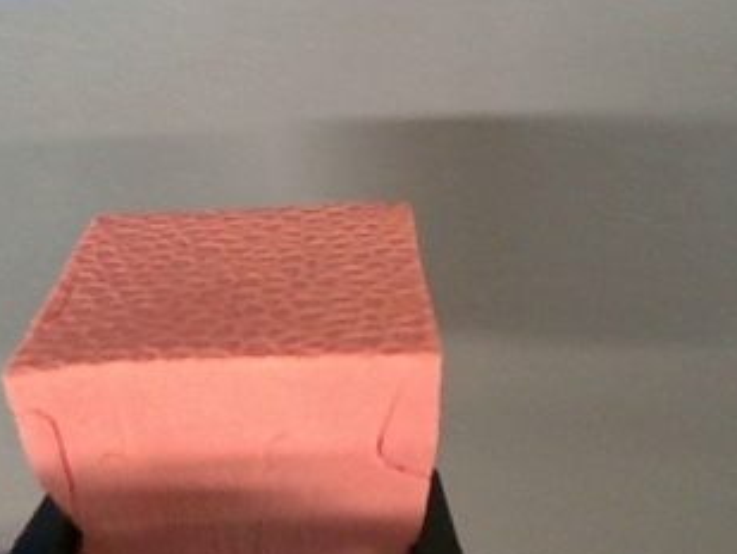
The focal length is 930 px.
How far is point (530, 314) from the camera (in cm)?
27.5
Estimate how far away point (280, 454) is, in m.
0.129
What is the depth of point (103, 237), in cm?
16.8
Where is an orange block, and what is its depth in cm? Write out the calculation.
Pixel: (223, 376)
Edge pixels: (39, 478), (432, 460)
Apparent size = √((432 - 39)² + (478 - 460)²) = 393 px
True size ≈ 5.6 cm
Distance = focal length · true size / apparent size = 930 · 5.6 / 393 = 13.3 cm
